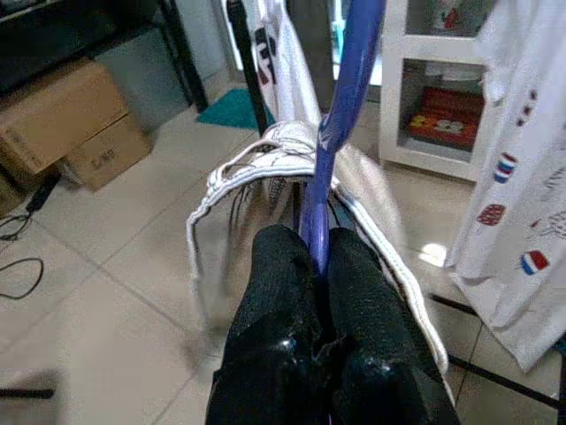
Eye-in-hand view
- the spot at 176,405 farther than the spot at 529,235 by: 28.7 centimeters
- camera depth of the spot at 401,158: 112.4 centimeters
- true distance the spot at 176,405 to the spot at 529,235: 78.8 centimeters
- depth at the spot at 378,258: 9.4 centimeters
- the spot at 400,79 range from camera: 95.1 centimeters
